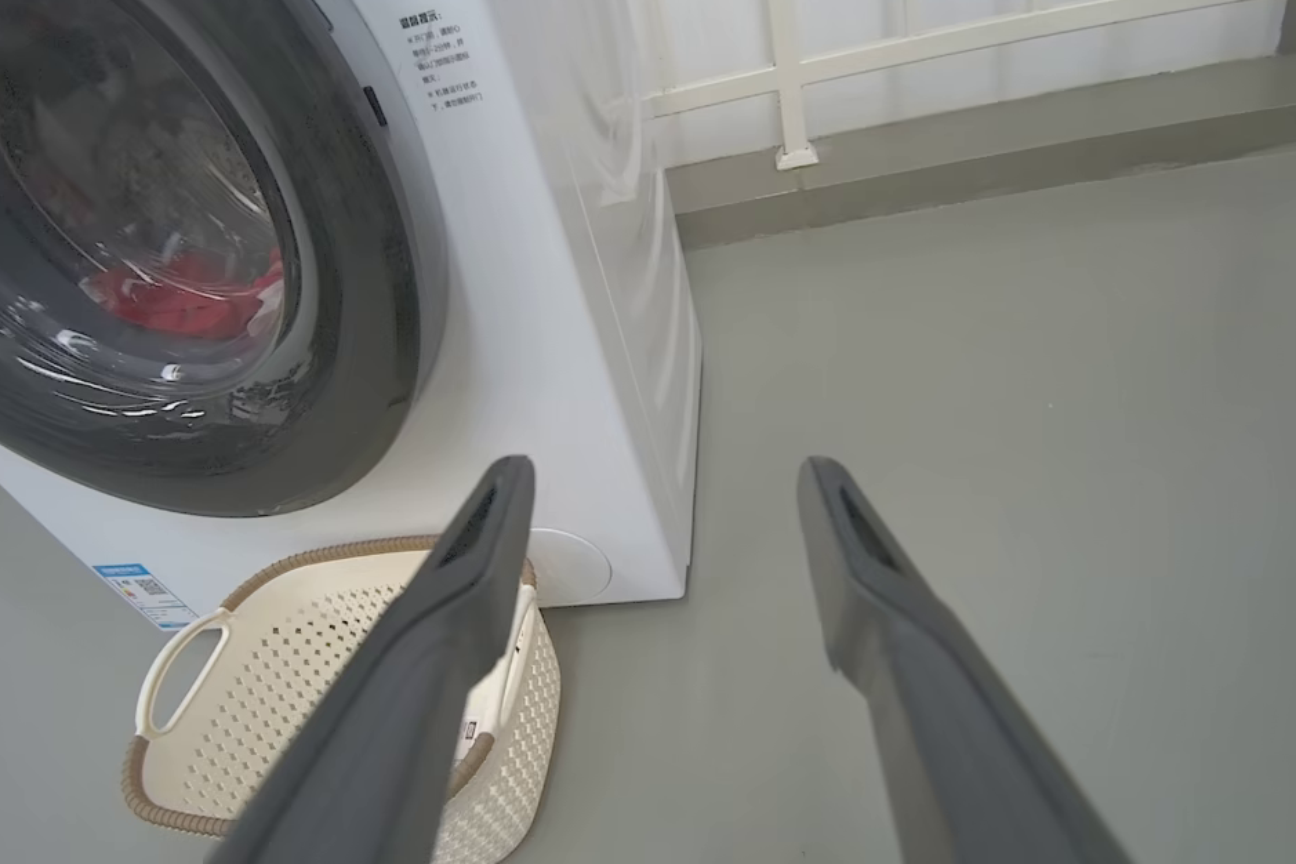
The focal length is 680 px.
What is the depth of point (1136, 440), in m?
0.665
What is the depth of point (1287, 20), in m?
1.099
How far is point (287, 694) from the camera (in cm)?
62.8
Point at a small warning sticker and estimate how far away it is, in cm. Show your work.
Location: (138, 585)
Opposite edges: (114, 564), (183, 626)
Apparent size = sqrt((183 - 114)^2 + (626 - 564)^2) = 93 px
Real size: about 10.2 cm
Distance from the camera = focal length * real size / apparent size = 680 * 10.2 / 93 = 74.6 cm
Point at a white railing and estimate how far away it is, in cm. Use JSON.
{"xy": [794, 72], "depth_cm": 118.4}
